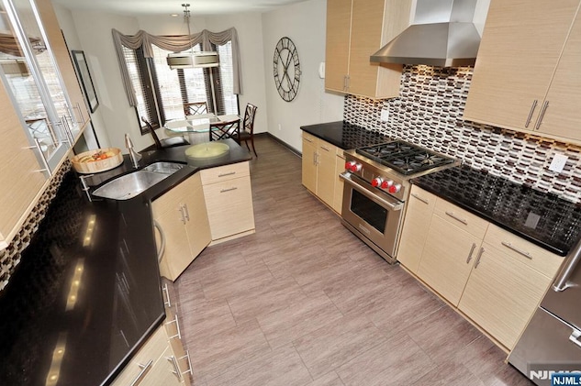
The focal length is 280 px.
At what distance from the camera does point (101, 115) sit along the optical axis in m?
4.19

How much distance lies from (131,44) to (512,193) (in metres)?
5.79

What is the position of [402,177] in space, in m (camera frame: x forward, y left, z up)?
(2.27, -0.92, 0.13)

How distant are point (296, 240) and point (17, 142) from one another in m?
2.39

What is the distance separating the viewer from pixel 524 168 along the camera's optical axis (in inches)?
79.4

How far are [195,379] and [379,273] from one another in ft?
5.58

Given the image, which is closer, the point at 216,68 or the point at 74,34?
the point at 74,34

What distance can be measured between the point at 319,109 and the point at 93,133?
3.08 m

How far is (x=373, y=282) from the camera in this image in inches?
97.8

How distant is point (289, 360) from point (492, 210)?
5.47ft

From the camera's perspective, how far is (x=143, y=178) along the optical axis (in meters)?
2.52

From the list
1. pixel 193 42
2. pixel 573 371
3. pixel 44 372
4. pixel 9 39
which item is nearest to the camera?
pixel 44 372

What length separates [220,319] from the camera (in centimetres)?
217

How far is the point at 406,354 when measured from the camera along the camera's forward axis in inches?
74.8

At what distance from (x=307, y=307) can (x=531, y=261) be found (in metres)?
1.52

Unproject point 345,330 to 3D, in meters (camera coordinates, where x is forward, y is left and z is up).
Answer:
(2.07, -0.41, -1.02)

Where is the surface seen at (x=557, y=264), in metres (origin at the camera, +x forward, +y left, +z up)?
(1.49, -1.43, -0.38)

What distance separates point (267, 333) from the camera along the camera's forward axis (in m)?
2.06

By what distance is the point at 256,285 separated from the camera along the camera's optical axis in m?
2.48

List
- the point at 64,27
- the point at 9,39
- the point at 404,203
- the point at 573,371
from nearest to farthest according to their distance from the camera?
the point at 9,39 < the point at 573,371 < the point at 404,203 < the point at 64,27

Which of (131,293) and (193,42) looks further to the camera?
(193,42)

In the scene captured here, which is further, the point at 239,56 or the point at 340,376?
the point at 239,56

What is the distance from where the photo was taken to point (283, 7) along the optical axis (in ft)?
15.4
